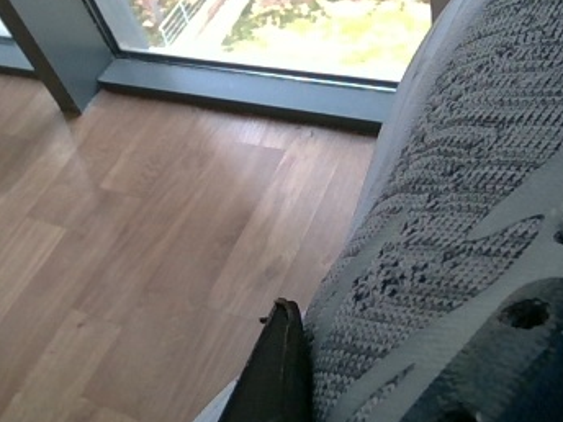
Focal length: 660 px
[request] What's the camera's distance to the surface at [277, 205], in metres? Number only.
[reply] 1.088
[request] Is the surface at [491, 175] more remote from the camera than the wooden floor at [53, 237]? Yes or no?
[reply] no
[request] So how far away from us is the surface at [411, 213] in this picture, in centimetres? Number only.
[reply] 9.8
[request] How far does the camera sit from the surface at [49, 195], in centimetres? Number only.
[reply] 124.0
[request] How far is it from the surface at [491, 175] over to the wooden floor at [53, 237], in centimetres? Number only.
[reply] 115.5
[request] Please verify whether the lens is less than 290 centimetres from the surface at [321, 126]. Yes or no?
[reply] yes
